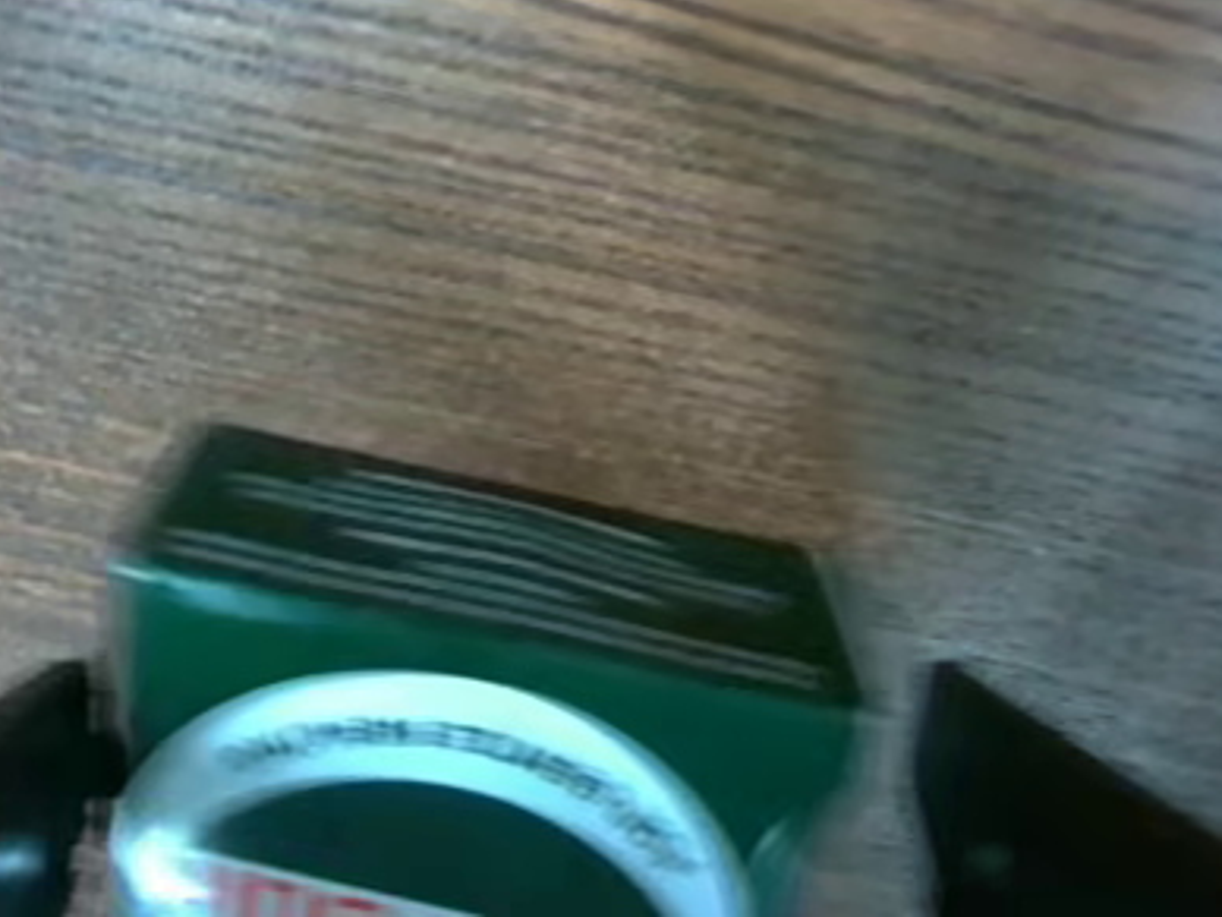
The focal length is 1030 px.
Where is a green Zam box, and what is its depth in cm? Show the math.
Position in the image: (492, 694)
Edges: (114, 672), (851, 672)
Size in pixels = 851 - 114 = 737 px
Actual size ~ 6.1 cm
Depth = focal length * actual size / size in pixels = 1030 * 6.1 / 737 = 8.5 cm
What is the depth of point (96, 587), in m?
0.113
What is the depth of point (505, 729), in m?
0.080
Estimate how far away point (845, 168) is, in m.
0.091
